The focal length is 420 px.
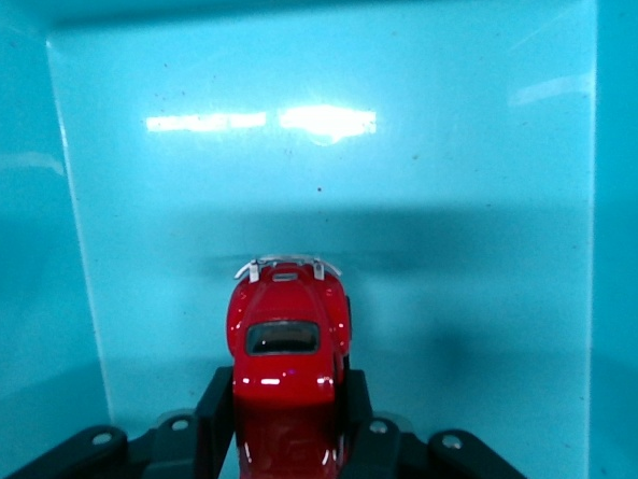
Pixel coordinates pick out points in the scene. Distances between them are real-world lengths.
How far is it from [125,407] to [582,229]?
21.7 cm

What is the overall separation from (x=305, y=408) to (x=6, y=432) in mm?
101

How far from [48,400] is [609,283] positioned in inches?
8.84

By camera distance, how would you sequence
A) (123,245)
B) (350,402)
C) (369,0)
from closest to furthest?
(350,402)
(369,0)
(123,245)

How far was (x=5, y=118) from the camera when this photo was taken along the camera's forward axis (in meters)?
0.146

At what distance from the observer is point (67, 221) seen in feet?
0.570

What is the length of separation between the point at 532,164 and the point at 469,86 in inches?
1.61

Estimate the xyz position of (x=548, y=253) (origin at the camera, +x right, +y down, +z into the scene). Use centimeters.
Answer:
(9.7, 0.6, 17.6)

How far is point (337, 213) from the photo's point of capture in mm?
176

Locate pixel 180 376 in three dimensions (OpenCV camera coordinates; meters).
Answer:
(-0.063, 0.062, 0.188)

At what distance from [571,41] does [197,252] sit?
0.174m

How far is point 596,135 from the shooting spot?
6.55 inches

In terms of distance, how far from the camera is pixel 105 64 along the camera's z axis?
169mm

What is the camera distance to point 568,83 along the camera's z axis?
0.542 ft

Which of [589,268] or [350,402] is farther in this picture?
[589,268]

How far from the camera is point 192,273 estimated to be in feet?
0.594

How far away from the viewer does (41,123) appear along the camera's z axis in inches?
6.38

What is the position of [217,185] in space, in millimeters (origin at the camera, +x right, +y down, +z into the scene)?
(-42, -23, 175)

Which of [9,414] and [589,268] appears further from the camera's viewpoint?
[589,268]

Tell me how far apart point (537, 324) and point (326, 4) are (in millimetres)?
159

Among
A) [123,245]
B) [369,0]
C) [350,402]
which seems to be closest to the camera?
[350,402]

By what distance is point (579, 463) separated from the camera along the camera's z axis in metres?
0.189

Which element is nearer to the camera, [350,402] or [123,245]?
[350,402]
